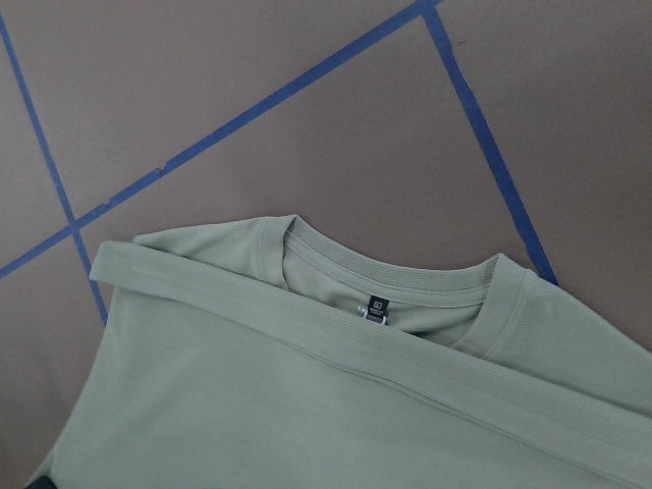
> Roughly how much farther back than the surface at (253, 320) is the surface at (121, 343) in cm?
6.2
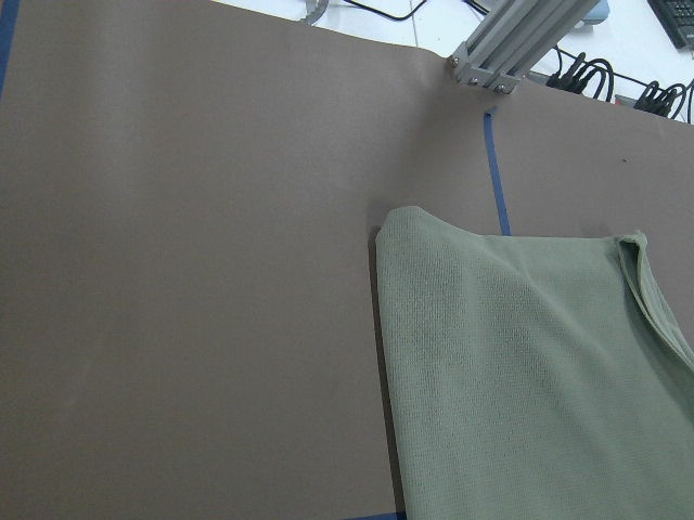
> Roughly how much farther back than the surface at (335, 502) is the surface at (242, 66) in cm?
8.7
